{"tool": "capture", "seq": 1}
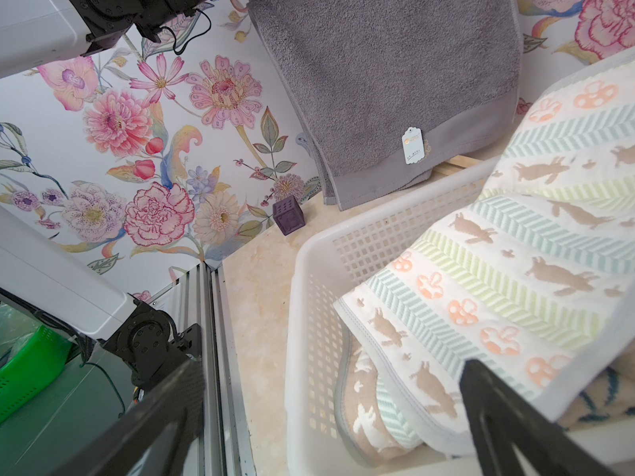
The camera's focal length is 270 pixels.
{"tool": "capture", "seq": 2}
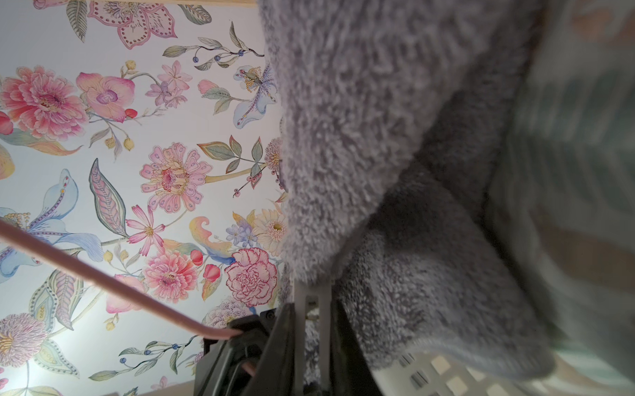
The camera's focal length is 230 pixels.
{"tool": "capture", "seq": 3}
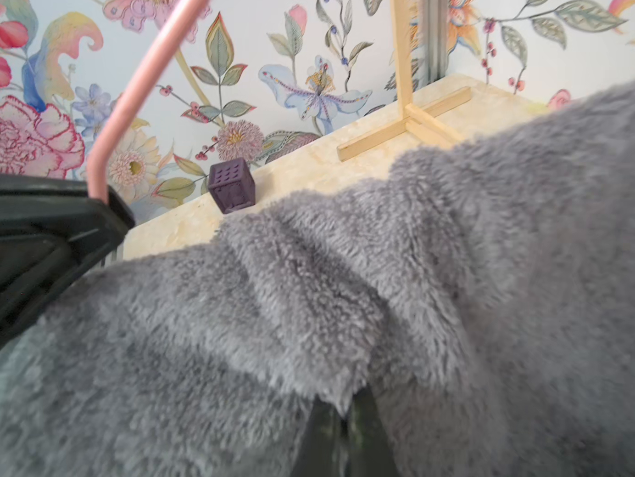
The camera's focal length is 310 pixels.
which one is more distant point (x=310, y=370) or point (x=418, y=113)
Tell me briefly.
Looks like point (x=418, y=113).
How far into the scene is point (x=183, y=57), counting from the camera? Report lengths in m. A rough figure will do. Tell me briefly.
Roughly 0.48 m from the viewpoint.
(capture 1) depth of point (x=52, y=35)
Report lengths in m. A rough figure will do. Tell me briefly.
The depth is 0.28 m.
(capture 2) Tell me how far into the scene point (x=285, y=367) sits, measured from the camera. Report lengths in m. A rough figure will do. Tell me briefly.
0.07 m.
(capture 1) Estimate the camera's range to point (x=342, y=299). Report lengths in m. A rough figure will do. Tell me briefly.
About 0.31 m from the camera.
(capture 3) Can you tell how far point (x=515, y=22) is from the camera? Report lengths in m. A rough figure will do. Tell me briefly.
That's 0.45 m.
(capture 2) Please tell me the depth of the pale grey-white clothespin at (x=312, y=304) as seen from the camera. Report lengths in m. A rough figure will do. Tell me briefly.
The pale grey-white clothespin at (x=312, y=304) sits about 0.09 m away.
